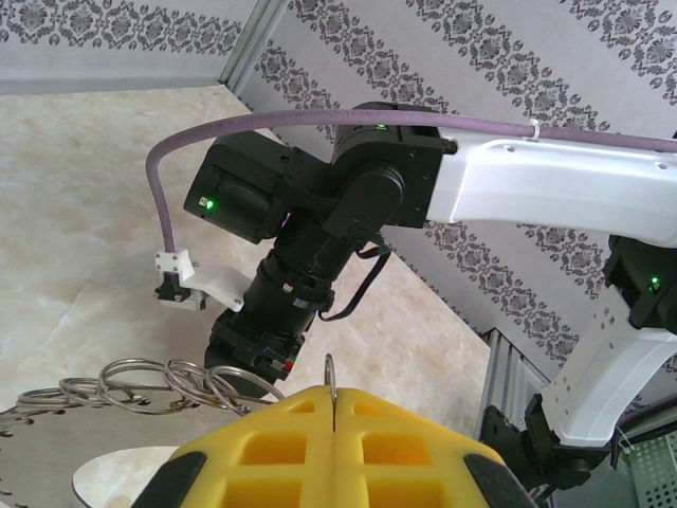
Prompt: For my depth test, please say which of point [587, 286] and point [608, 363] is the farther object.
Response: point [587, 286]

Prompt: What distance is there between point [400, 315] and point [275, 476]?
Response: roughly 24.0 inches

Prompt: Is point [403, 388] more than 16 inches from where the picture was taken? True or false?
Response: true

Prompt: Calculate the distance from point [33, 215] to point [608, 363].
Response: roughly 21.9 inches

